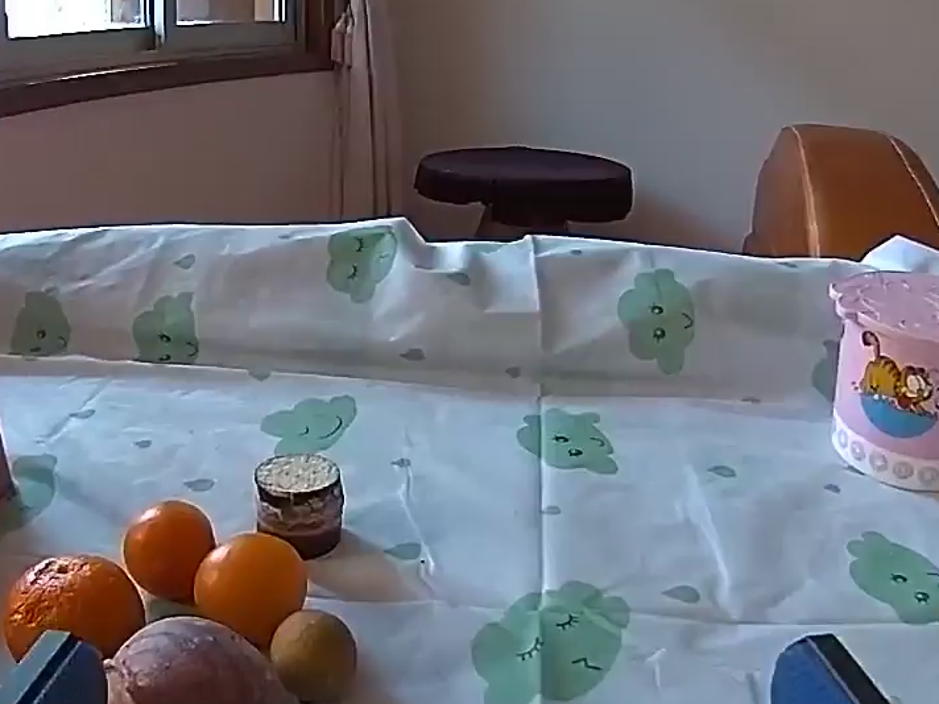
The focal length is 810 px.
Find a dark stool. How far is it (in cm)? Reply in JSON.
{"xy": [532, 190], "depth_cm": 202.1}
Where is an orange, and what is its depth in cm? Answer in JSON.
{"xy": [85, 595], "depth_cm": 22.2}
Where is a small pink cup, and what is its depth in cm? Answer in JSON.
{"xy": [927, 346], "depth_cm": 30.8}
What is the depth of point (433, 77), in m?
2.503
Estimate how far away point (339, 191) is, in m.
2.464
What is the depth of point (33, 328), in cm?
47.1
